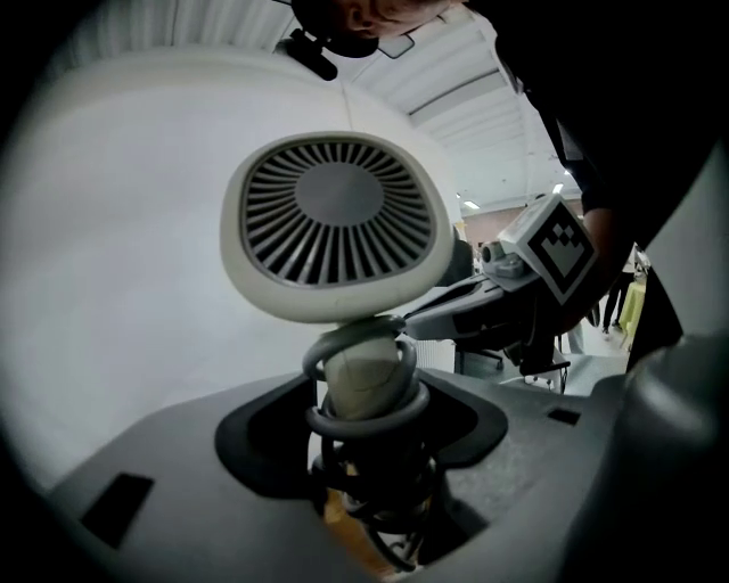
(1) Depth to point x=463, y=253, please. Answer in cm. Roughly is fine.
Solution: 90cm
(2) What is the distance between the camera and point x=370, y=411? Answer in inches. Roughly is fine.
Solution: 3in
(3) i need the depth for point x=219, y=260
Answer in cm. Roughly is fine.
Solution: 58cm
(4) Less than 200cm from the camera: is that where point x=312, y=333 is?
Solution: yes
